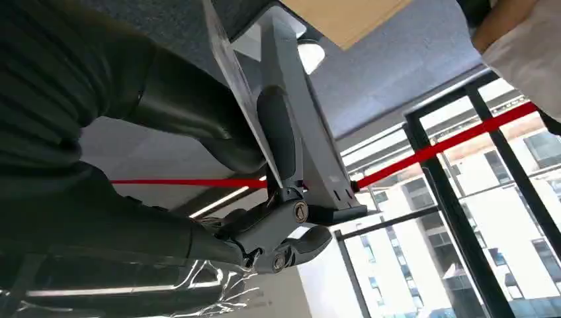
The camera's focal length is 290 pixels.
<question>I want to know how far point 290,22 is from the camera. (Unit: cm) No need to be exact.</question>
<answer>Looks like 142 cm.</answer>
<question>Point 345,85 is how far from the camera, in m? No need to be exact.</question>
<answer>It's about 2.32 m away.</answer>
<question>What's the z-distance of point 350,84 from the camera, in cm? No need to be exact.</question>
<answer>The depth is 234 cm.</answer>
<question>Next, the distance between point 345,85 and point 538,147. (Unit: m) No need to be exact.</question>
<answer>Around 1.83 m.</answer>
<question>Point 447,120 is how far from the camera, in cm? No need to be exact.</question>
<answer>Roughly 311 cm.</answer>
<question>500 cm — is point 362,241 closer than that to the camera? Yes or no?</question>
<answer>Yes.</answer>
